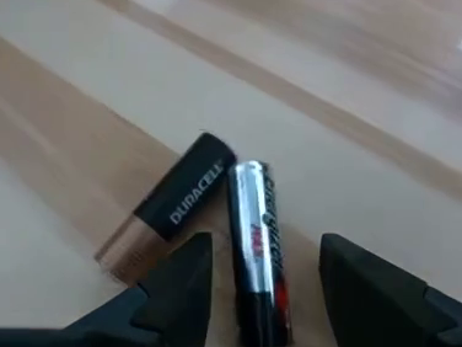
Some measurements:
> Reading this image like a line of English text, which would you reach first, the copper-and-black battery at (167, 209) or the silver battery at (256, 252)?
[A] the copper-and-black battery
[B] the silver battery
[A]
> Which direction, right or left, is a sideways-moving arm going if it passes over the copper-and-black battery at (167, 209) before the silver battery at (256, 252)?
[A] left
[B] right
[B]
